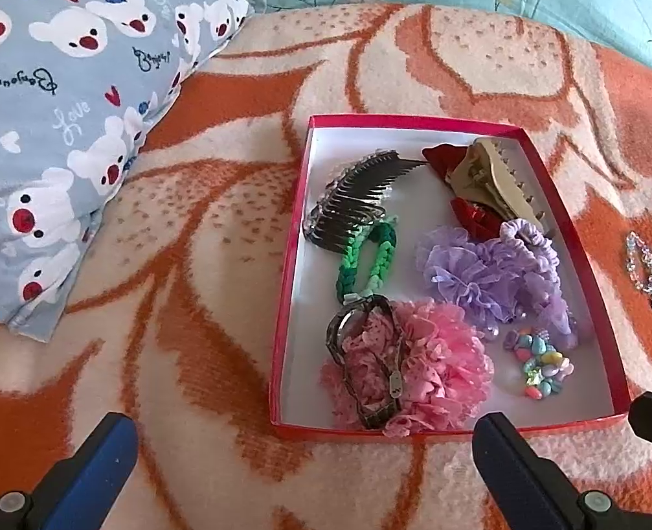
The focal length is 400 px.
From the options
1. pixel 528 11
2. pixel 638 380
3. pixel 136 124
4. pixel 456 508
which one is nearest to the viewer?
pixel 456 508

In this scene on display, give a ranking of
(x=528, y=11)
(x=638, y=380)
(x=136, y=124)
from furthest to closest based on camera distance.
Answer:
(x=528, y=11)
(x=136, y=124)
(x=638, y=380)

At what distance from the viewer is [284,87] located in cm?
42.2

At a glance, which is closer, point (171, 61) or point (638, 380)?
point (638, 380)

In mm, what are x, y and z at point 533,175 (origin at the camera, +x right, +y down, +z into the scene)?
(182, -82, 313)

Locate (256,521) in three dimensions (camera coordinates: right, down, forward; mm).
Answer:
(-33, 123, 162)

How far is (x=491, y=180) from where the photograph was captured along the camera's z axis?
277 millimetres

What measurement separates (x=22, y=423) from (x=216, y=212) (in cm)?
22.0

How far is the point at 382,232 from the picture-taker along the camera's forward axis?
277 mm

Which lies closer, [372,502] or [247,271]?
[372,502]

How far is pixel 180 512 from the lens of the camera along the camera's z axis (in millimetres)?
170

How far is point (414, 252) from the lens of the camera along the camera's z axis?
277 millimetres

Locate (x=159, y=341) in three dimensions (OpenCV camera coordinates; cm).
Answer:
(-10.7, 4.8, 23.8)

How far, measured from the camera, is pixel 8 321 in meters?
0.242

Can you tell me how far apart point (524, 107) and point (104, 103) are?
0.430 meters

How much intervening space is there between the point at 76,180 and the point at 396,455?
302 millimetres

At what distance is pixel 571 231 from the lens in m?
0.258

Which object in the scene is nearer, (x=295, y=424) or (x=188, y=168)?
(x=295, y=424)

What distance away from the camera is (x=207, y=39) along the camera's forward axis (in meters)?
0.428

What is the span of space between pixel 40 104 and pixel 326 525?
339 mm

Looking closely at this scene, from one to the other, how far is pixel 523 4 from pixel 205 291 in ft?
1.849

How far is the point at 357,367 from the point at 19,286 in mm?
259

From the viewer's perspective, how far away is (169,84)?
382mm
